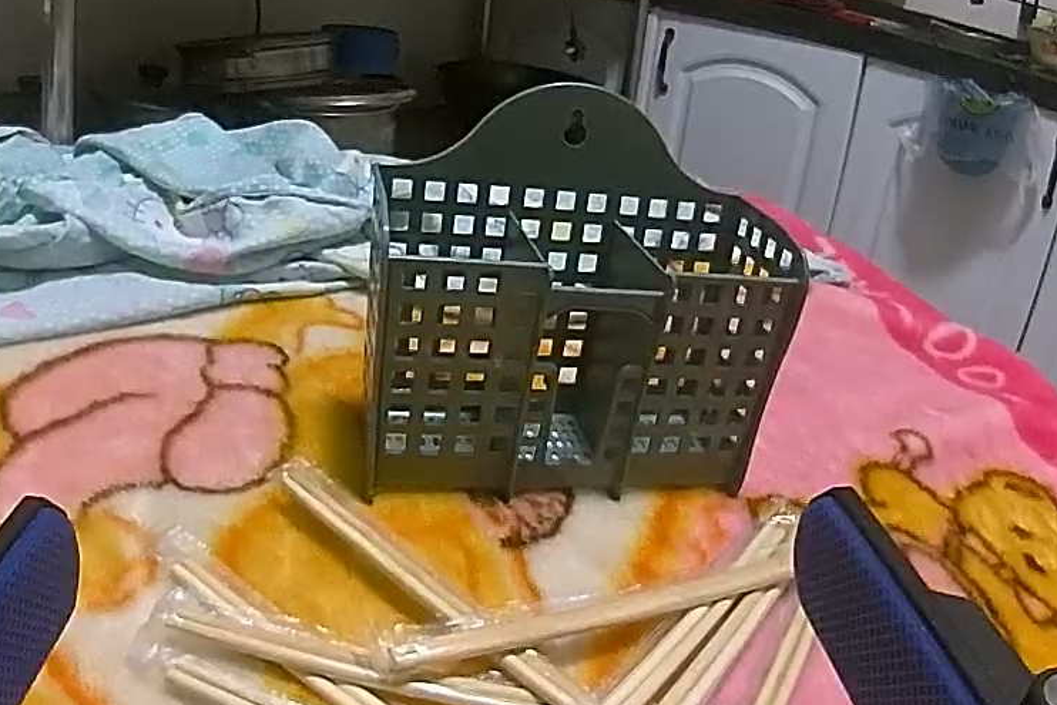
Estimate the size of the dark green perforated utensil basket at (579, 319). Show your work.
Physical size ≈ 17.6 cm
Edge pixels: (581, 84), (588, 488)
Apparent size = √((588 − 581)² + (488 − 84)²) = 404 px
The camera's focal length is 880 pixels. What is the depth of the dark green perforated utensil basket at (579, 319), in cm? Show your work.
Depth = focal length × physical size / apparent size = 880 × 17.6 / 404 = 38.3 cm
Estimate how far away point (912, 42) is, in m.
1.29
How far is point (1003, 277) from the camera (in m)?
1.28
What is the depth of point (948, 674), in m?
0.07
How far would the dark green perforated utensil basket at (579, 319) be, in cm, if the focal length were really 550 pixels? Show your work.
Depth = focal length × physical size / apparent size = 550 × 17.6 / 404 = 24.0 cm
